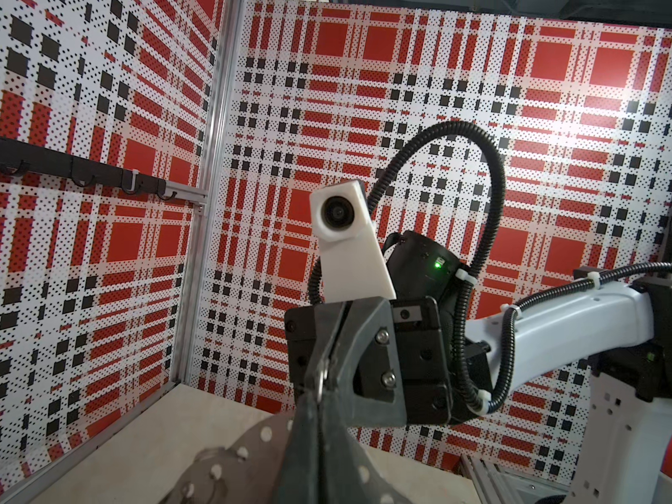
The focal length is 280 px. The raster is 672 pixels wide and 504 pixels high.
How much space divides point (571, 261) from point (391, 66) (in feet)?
1.853

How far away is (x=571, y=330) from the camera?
0.297 meters

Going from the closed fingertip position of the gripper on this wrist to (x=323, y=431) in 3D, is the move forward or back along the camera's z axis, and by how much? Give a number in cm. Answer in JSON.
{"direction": "back", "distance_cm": 2.0}

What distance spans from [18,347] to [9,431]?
128 millimetres

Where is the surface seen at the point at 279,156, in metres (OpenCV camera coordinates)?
(-0.143, -0.225, 0.699)

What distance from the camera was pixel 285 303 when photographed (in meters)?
0.721

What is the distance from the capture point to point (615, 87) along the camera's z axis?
24.39 inches

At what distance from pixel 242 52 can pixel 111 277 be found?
57.7cm

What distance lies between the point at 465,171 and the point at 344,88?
1.092 feet

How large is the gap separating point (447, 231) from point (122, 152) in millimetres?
664

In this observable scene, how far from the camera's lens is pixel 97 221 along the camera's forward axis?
0.454m

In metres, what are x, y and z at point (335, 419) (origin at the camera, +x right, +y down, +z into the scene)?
(0.000, 0.044, 0.080)

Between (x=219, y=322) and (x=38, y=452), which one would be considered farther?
(x=219, y=322)

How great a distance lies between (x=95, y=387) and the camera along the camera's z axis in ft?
1.723

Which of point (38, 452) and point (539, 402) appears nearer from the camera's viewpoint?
point (38, 452)

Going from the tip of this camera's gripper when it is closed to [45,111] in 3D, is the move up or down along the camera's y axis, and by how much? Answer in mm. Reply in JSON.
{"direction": "up", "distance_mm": 221}

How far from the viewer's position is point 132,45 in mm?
441

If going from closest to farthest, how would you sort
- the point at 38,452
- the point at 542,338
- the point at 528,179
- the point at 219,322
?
the point at 542,338 → the point at 38,452 → the point at 528,179 → the point at 219,322

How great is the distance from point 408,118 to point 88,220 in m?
0.657

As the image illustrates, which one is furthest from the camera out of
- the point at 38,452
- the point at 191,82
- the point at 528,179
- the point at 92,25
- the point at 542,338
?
the point at 528,179

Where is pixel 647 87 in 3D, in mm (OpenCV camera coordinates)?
(628, -312, 615)

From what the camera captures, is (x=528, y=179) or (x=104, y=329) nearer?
(x=104, y=329)

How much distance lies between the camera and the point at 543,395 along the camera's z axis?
2.191 feet

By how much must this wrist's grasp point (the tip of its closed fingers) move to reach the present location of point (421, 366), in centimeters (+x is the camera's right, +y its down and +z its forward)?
(5.8, 1.4, 8.1)

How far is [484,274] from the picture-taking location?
0.667m

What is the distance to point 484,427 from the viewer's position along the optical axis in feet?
2.249

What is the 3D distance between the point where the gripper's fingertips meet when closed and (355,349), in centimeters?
3.8
